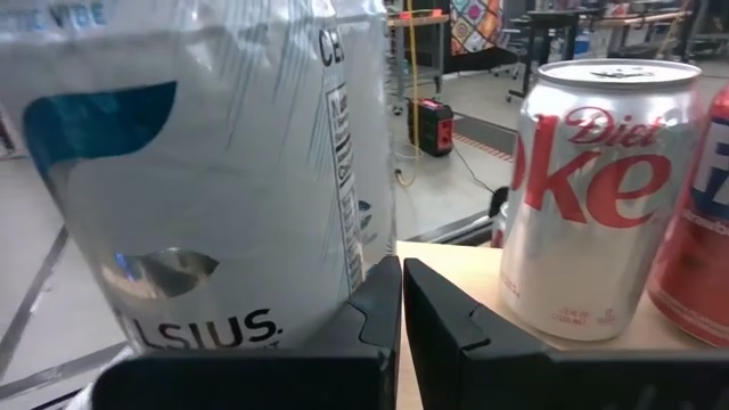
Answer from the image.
How far into the scene is the spot at pixel (666, 126), counting from the camera? approximately 0.12 meters
Distance of the spot at pixel (418, 175) from the lens? approximately 2.67 meters
Which is the far one, the spot at pixel (540, 283) or the spot at pixel (575, 121)? the spot at pixel (540, 283)
Depth of the spot at pixel (456, 319) from the viewer? approximately 0.07 meters
Estimate depth: the spot at pixel (509, 247). approximately 0.18 meters
Depth to the spot at pixel (0, 201), please. approximately 2.73 meters
Can you estimate how far the spot at pixel (418, 175) is from the spot at pixel (509, 247)? approximately 2.52 meters
